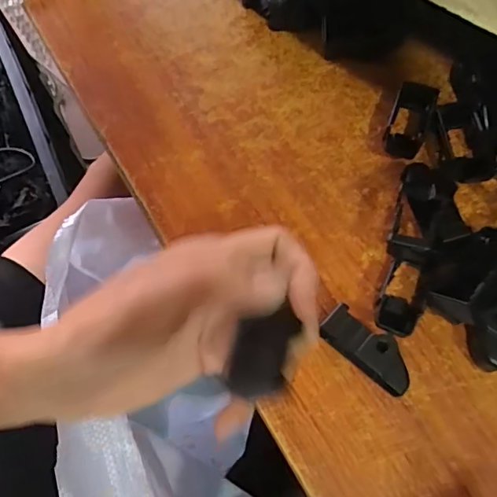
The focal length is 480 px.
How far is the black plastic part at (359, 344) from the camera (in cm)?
24.0
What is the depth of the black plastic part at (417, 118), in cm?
29.0
